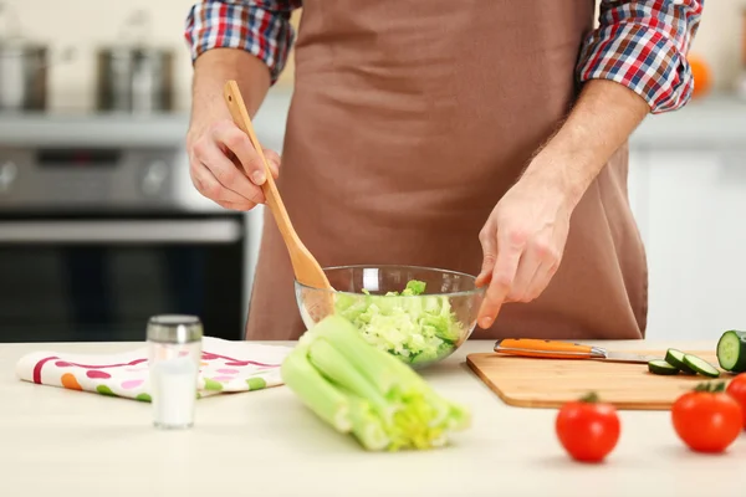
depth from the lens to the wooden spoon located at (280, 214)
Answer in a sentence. The depth of the wooden spoon located at (280, 214) is 1.998m.
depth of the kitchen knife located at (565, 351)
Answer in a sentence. The depth of the kitchen knife located at (565, 351) is 1.979m.
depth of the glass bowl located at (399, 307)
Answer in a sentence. The depth of the glass bowl located at (399, 307) is 1.874m.
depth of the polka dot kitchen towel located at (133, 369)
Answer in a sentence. The depth of the polka dot kitchen towel located at (133, 369) is 1.874m.
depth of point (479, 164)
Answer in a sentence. The depth of point (479, 164) is 2.252m.
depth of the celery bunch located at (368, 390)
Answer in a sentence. The depth of the celery bunch located at (368, 390) is 1.606m.
